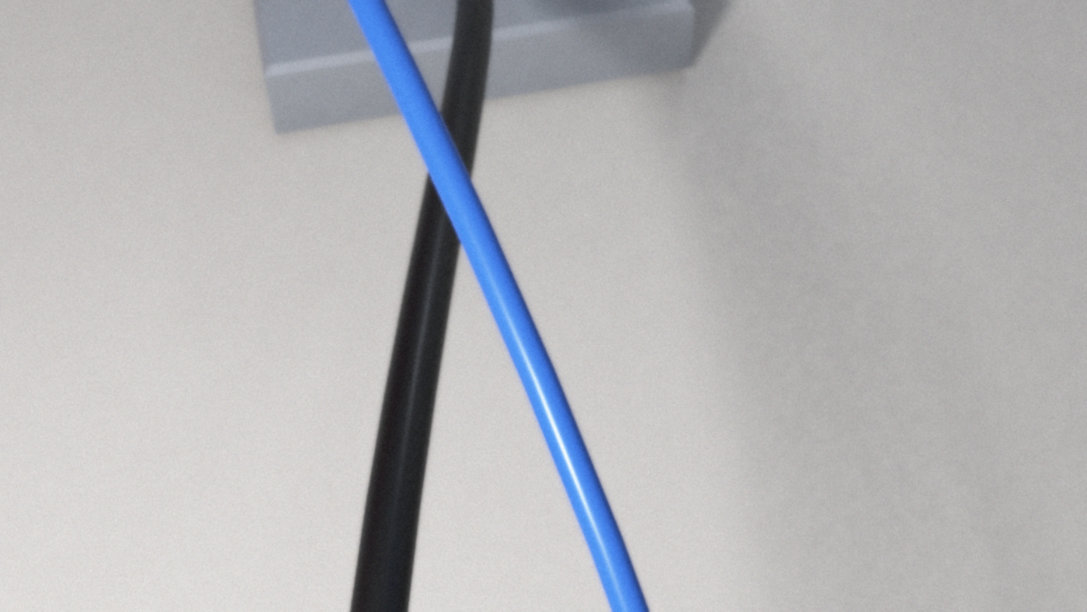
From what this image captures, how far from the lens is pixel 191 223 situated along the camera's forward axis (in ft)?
1.893

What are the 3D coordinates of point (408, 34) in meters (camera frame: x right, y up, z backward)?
(-0.035, 0.071, -0.571)

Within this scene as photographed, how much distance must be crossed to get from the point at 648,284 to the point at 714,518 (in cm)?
6.9

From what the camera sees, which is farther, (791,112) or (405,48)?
(791,112)

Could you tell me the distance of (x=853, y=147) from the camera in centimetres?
58.7

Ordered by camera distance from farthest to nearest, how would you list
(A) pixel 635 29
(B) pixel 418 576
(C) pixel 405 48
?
1. (A) pixel 635 29
2. (B) pixel 418 576
3. (C) pixel 405 48

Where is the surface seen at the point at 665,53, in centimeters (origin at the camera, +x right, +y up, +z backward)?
(3.3, 6.9, -59.1)

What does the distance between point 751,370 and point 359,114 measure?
12.9 cm

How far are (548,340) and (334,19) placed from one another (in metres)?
0.103

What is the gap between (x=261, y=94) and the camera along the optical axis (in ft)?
1.964

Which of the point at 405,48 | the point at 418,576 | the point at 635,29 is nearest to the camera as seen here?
the point at 405,48

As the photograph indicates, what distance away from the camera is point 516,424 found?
0.545 m

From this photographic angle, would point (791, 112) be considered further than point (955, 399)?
Yes

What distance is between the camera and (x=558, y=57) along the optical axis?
1.914 feet

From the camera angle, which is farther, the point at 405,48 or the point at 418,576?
the point at 418,576

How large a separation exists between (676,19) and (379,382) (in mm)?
126

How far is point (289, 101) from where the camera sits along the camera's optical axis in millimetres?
578

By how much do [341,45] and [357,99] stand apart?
19 mm

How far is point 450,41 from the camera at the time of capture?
1.873ft

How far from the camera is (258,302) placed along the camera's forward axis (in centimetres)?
56.4

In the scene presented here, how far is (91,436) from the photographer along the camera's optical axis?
0.545 m

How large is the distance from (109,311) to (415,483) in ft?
0.810

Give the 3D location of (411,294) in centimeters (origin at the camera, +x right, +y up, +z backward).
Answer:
(-2.3, 0.2, -37.3)
